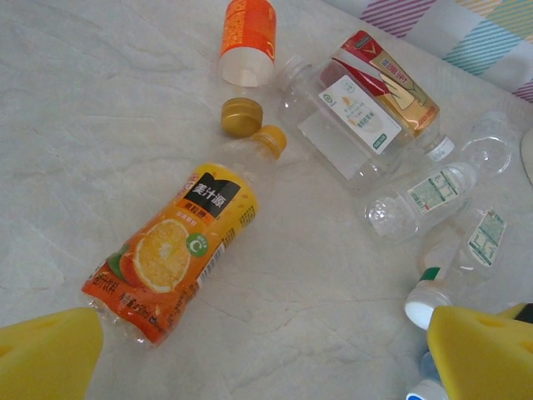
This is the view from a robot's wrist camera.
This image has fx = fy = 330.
<question>To aim at the loose yellow cap at (241, 117), where should the TCP go, across and up or down? Answer in millimetres. Just the number. Use signs: + is left and down.</question>
<answer>+18, -10</answer>
<question>Sideways move to line up with the orange-labelled bottle at (248, 33), please. Answer in millimetres. Just the number. Positive means left.</question>
<answer>+13</answer>
<question>Should the hand be moved left or right to match up with the orange juice bottle at (179, 250)?</question>
<answer>left</answer>
<question>How deep is the loose yellow cap at (241, 117) relative to the fingertips, in the gripper's pointing direction? Answer in millimetres. Just the number.</question>
<answer>236</answer>
<question>Still short of the orange juice bottle at (179, 250) after the jaws advance 200 millimeters straight ahead?</question>
<answer>no</answer>
<question>Self-check: in my camera frame, up or down to aim at the orange-labelled bottle at (248, 33)?</question>
<answer>up</answer>
<question>how much further forward from the fingertips to the orange-labelled bottle at (248, 33)
Answer in millimetres. Just the number.</question>
<answer>294</answer>
